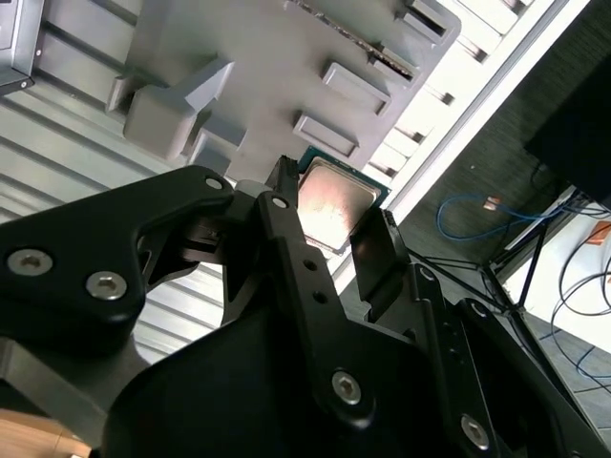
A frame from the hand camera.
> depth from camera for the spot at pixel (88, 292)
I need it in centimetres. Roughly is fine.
Somewhere near 6 centimetres.
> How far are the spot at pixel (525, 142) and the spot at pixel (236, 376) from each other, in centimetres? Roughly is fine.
My estimate is 138 centimetres.
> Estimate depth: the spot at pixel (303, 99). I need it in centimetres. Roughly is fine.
I'd say 32 centimetres.
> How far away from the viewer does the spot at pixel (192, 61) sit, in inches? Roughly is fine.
12 inches from the camera.
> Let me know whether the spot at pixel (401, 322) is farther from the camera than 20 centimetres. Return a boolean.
false
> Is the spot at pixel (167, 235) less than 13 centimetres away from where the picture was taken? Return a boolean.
true
